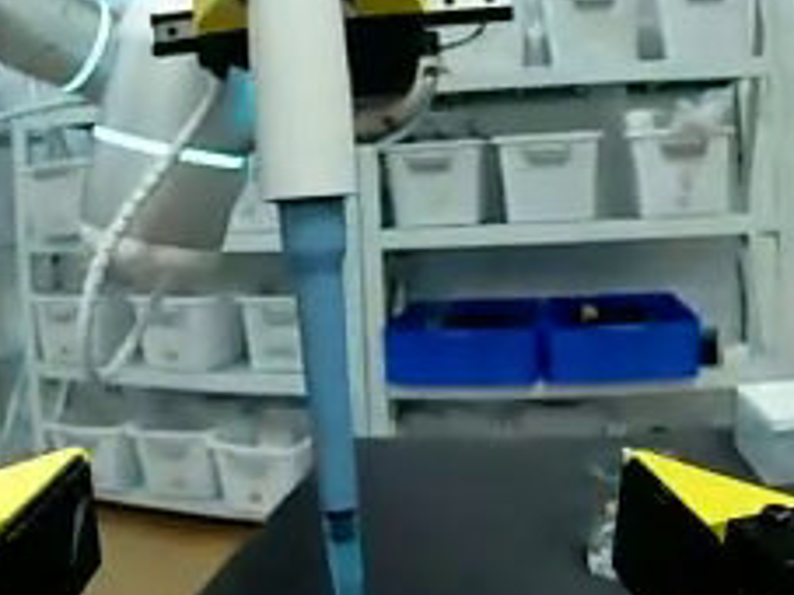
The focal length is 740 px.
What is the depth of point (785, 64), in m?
2.162
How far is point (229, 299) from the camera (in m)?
2.224
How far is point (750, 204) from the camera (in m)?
2.100
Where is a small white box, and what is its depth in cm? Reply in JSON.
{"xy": [543, 169], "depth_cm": 191.3}
